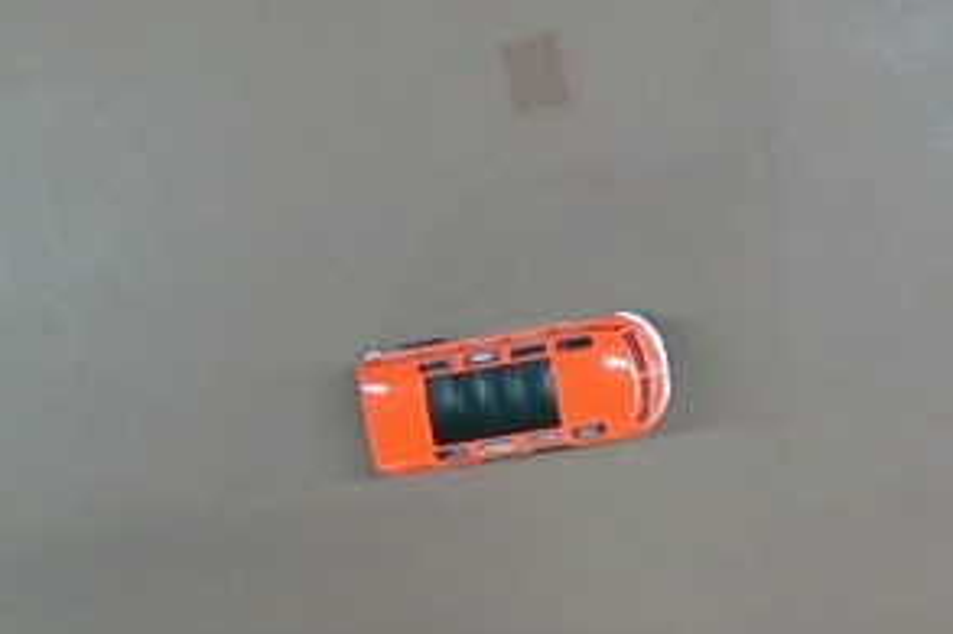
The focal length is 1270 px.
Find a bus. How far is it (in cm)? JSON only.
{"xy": [512, 398], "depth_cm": 48.9}
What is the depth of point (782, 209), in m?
0.528
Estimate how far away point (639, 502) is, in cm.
54.6
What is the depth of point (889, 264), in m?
0.530
